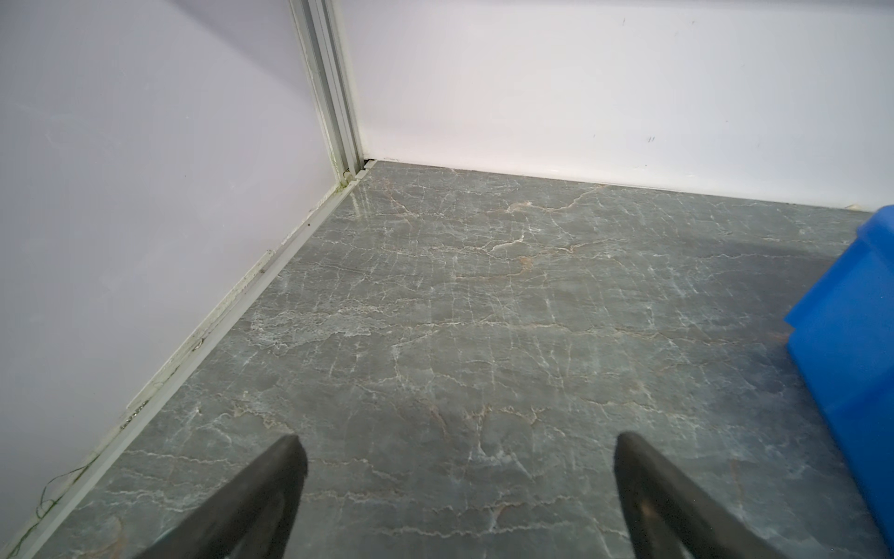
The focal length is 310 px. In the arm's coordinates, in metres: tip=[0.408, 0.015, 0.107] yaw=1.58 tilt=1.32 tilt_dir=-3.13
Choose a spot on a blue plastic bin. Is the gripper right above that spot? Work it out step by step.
Blue plastic bin: pixel (821, 342)
Going straight down, the gripper lands at: (453, 537)
Offset right in the image ≈ 0.231 m
Offset up in the image ≈ 0.081 m
Image right, in the arm's axes = (cos(yaw), sin(yaw)) = (cos(1.58), sin(1.58)) = (-0.009, 1.000)
Image up, in the arm's axes = (-sin(yaw), cos(yaw)) = (-1.000, -0.009)
Move = offset right · image right + offset up · image up = 0.231 · (-0.009, 1.000) + 0.081 · (-1.000, -0.009) = (-0.083, 0.230) m
Goal = tip + move = (0.408, 0.015) + (-0.083, 0.230) = (0.325, 0.245) m
Length of the move = √((-0.083)² + 0.230²) = 0.245 m
Lined up (within 0.02 m)? 0.245 ≥ 0.02, so no
